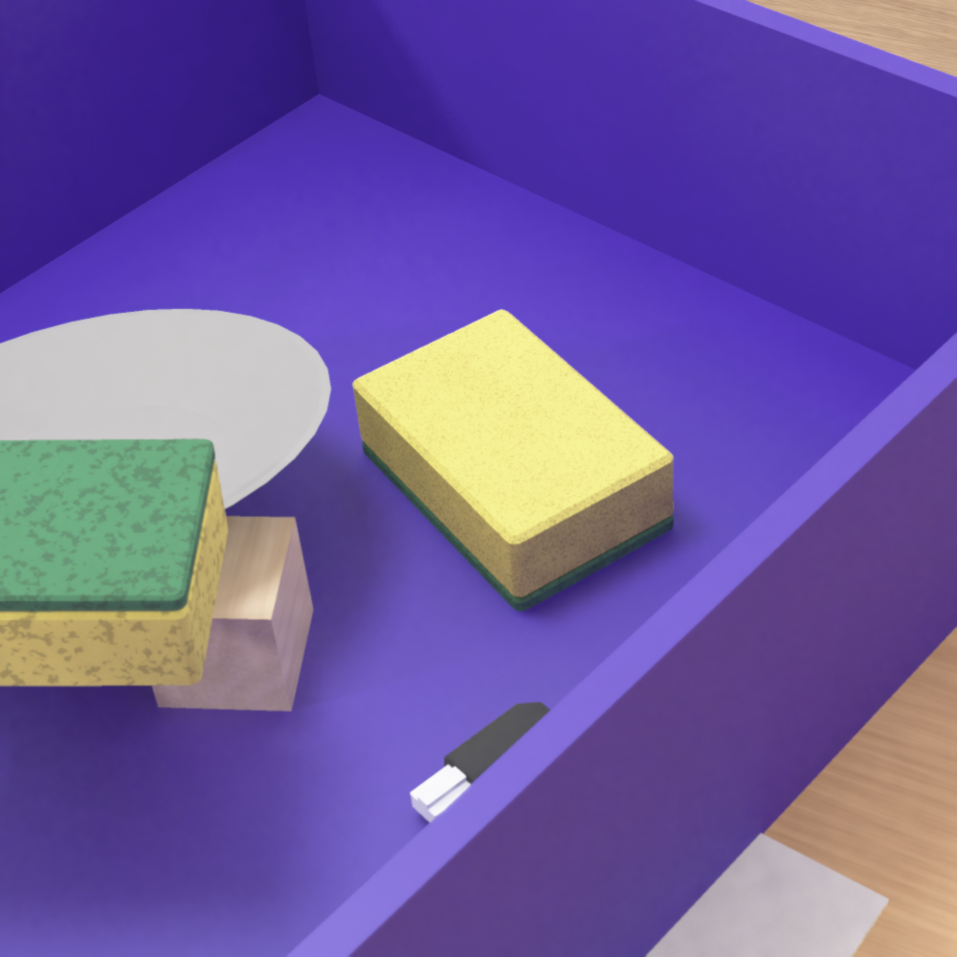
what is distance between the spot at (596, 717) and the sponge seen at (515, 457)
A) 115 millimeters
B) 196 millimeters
B
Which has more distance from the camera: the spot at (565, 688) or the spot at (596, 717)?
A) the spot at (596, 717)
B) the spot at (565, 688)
B
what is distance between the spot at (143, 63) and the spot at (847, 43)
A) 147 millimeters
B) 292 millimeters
B
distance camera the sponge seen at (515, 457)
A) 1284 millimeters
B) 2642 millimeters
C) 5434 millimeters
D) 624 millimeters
D
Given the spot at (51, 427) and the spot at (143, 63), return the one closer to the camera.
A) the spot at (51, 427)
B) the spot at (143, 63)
A
